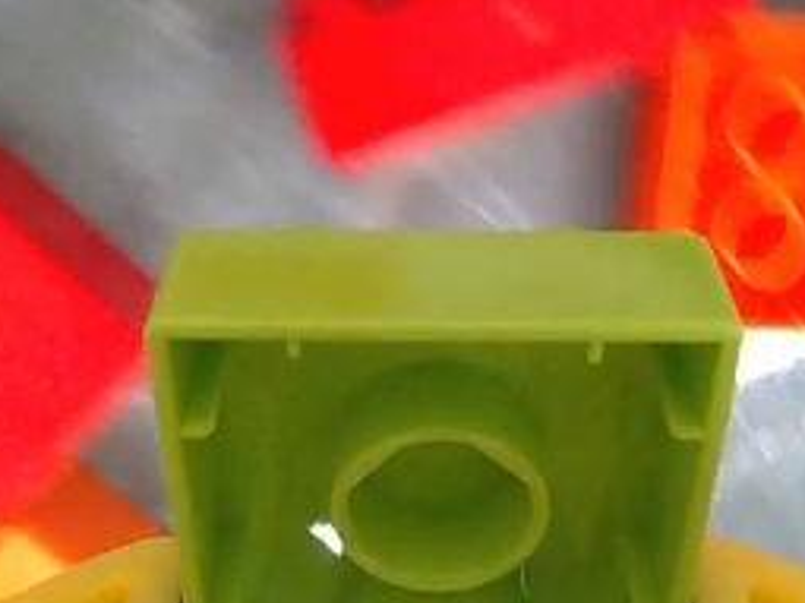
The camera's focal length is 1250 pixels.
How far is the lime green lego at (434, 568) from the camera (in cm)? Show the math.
True span ≈ 3.0 cm
Edge pixels: (184, 568), (696, 568)
Span in pixels = 696 − 184 = 512 px
Distance from the camera = focal length × true span ÷ span in pixels = 1250 × 3.0 ÷ 512 = 7.3 cm
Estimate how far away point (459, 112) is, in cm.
16.9
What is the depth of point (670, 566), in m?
0.073
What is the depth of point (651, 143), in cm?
19.1
